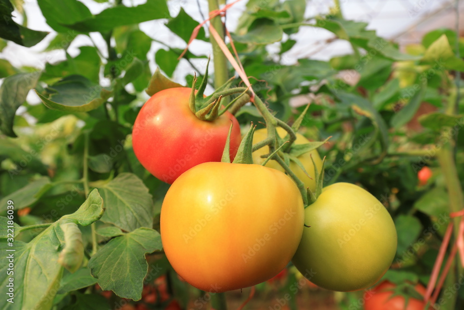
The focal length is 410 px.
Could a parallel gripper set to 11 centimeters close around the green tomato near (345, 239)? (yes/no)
Yes.

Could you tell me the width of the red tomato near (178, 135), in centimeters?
6.8

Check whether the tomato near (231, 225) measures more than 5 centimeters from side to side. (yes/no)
Yes.

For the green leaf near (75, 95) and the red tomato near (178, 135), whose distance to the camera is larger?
green leaf

